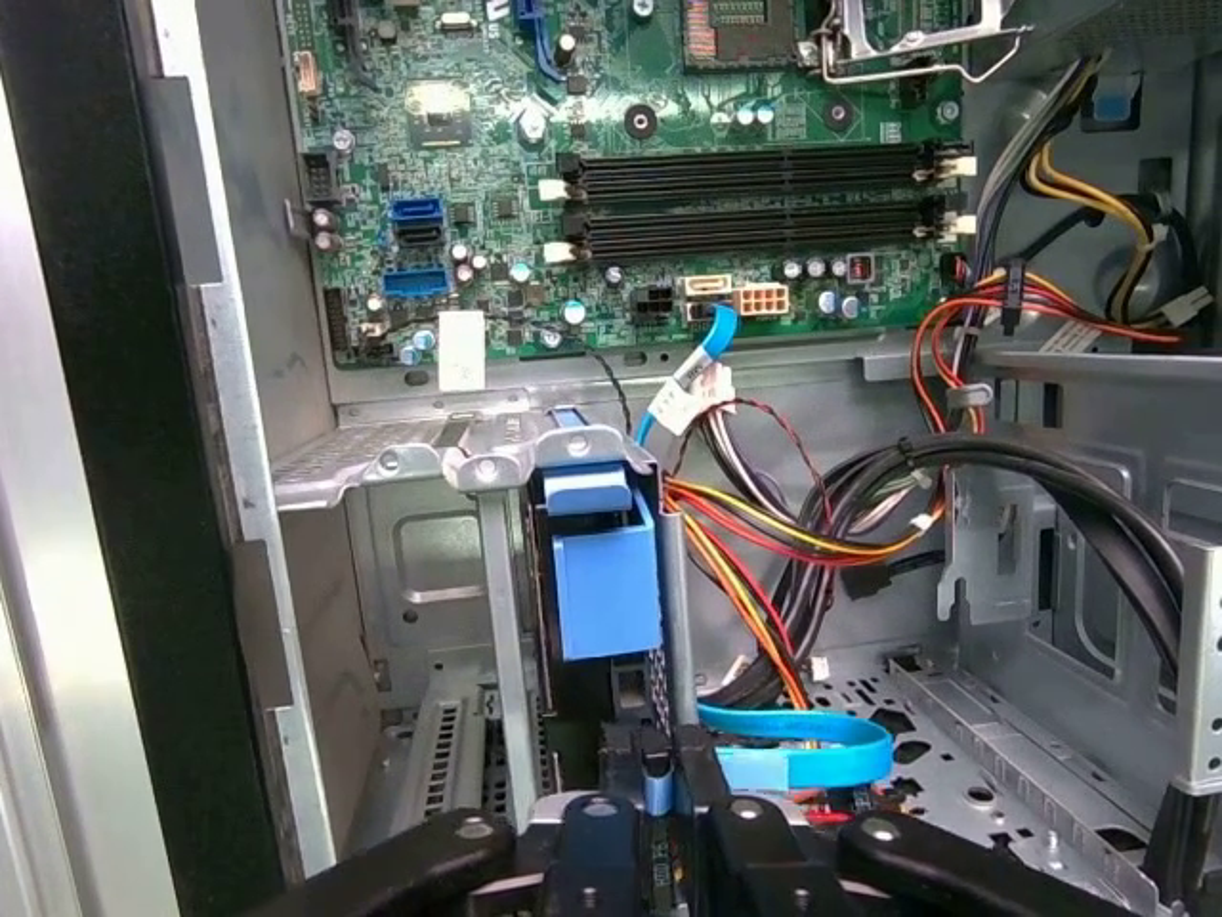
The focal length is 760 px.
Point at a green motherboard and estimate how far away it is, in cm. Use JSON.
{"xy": [579, 170], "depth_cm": 25.8}
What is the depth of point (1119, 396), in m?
0.226
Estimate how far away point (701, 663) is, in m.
0.330
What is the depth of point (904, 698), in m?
0.311
